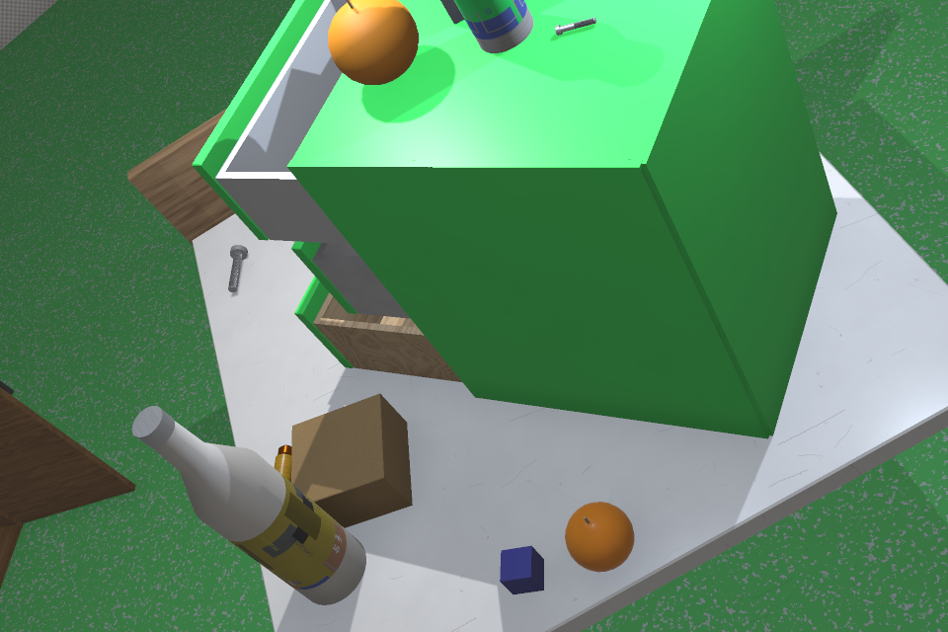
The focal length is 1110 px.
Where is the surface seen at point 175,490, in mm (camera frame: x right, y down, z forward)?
(-621, 362, 2296)

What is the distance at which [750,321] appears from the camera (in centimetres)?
92.7

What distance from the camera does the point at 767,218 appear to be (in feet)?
3.090

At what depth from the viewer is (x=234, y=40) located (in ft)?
10.836

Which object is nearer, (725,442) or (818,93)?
(725,442)

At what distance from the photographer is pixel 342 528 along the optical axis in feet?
3.584

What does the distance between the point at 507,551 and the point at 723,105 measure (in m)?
0.443

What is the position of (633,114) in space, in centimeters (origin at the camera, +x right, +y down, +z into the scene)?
(11.1, -14.1, 77.0)

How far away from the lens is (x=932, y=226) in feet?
6.155

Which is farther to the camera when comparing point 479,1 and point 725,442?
point 725,442

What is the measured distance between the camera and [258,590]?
2.048 meters

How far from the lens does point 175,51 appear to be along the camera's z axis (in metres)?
3.425

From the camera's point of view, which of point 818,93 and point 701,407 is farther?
point 818,93

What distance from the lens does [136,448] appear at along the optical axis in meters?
2.424

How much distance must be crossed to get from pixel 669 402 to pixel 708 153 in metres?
0.275

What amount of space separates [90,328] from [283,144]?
1.878m

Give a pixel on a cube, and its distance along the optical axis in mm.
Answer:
(521,570), 993 mm

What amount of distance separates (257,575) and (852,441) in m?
1.382
